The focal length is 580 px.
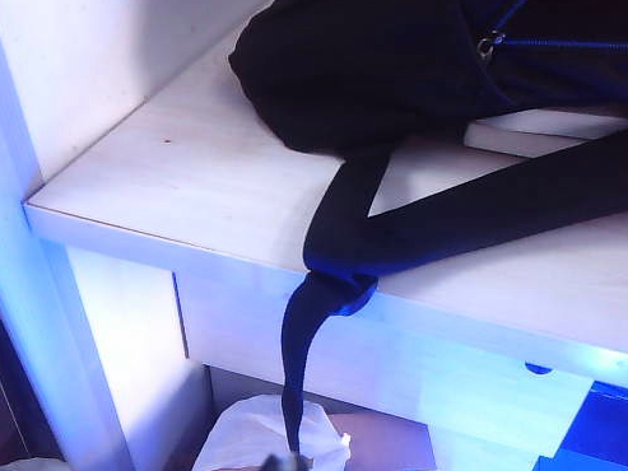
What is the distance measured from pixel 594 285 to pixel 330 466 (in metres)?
0.350

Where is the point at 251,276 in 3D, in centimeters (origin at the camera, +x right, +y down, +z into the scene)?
(-3.5, 2.3, 32.5)

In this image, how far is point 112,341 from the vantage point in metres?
0.482

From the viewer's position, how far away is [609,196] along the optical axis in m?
0.317

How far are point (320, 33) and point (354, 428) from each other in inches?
15.96

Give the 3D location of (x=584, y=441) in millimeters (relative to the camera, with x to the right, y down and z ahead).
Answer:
(655, 500, 1375)

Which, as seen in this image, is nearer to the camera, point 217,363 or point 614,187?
point 614,187

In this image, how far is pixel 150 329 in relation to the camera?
1.770 feet

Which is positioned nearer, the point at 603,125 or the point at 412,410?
the point at 603,125

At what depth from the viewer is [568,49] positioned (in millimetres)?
306

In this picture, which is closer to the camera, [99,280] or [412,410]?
[99,280]

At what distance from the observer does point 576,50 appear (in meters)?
0.305

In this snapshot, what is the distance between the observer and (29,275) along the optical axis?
37.9 centimetres

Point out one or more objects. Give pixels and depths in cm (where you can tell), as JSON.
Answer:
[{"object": "backpack", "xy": [436, 47], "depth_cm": 31.6}, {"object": "strap", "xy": [310, 329]}]

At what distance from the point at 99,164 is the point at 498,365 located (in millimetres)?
361

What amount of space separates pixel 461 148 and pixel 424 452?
1.087ft

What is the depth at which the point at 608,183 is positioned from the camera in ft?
1.050

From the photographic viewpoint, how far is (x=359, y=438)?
591mm
